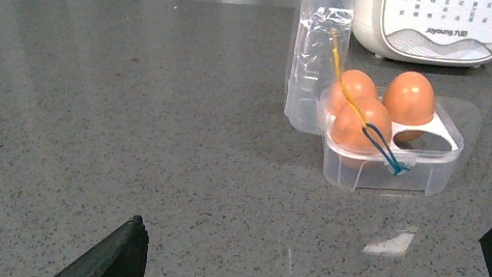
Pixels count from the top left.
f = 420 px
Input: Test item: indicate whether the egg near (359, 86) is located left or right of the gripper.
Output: right
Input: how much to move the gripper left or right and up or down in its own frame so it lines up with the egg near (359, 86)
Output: 53 mm right; 49 mm down
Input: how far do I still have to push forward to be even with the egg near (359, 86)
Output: ~216 mm
